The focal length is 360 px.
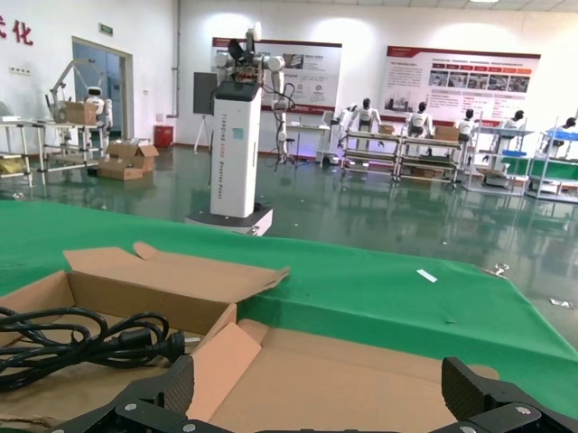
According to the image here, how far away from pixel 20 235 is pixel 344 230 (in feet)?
9.166

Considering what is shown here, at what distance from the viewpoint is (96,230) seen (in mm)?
777

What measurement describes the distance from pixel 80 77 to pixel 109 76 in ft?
2.456

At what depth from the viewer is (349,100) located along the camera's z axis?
20.558ft

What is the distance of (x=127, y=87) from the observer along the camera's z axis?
19.682 feet

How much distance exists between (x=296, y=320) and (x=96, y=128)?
5569 millimetres

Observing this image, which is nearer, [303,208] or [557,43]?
[303,208]

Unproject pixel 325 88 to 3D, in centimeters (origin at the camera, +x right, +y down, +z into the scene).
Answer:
(61.2, -229.8, 624.3)

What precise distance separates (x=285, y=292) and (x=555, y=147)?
5849 millimetres

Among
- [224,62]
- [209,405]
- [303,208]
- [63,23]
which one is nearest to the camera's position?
[209,405]

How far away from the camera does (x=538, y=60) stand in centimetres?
556.7

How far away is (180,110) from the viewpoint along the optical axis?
6883 millimetres

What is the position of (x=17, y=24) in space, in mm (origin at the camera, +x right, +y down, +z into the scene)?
(-3381, -2402, 4336)

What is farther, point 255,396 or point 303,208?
point 303,208

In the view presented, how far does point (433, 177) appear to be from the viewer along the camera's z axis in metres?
5.796

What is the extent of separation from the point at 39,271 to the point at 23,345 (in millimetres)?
196

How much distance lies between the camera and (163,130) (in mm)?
6645

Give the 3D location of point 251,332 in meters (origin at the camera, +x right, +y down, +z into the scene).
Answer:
(-0.051, 0.148, 0.459)

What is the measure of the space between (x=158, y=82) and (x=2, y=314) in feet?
22.924

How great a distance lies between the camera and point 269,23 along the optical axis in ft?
20.215

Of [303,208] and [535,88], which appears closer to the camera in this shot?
[303,208]

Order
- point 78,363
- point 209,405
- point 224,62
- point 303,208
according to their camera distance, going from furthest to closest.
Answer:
point 303,208 > point 224,62 > point 78,363 > point 209,405

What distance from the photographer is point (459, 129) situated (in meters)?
5.442
